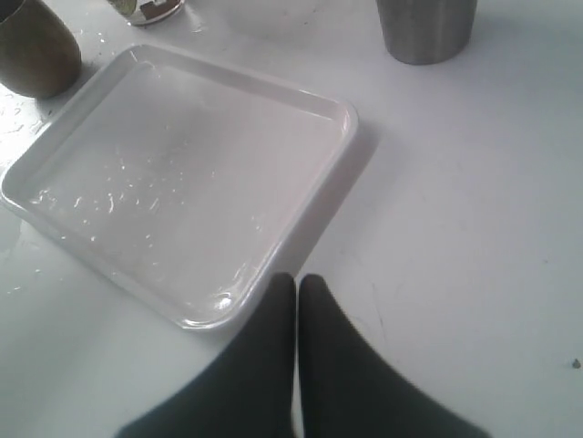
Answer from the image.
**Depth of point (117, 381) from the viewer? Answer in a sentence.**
In this image, the depth of point (117, 381) is roughly 25.5 cm.

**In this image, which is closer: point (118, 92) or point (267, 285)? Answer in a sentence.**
Of point (118, 92) and point (267, 285), the camera is closer to point (267, 285).

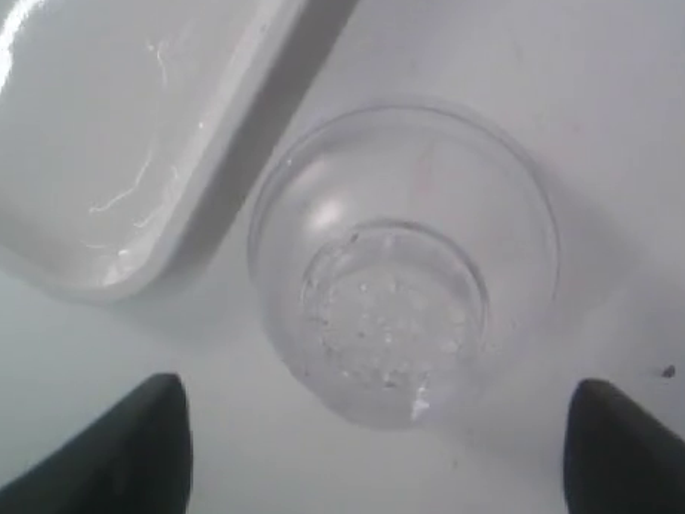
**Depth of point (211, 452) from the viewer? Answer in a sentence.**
In this image, the depth of point (211, 452) is roughly 24.2 cm.

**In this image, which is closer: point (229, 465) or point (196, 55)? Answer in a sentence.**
Of point (229, 465) and point (196, 55), the camera is closer to point (196, 55).

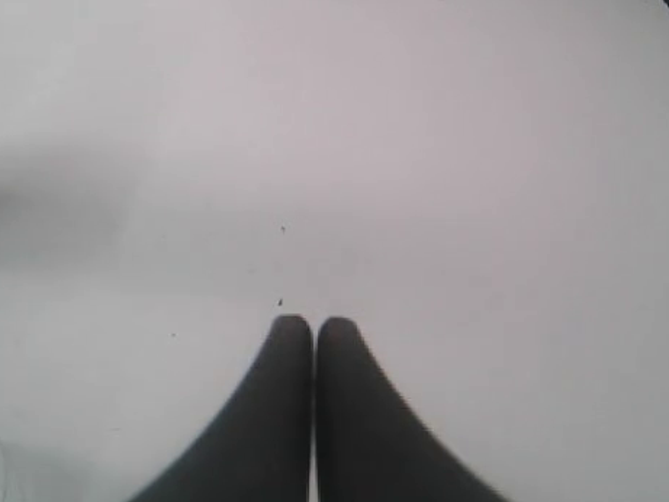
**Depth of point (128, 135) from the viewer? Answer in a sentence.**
In this image, the depth of point (128, 135) is roughly 46.9 cm.

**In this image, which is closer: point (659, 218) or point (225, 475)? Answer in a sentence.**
Of point (659, 218) and point (225, 475), the camera is closer to point (225, 475).

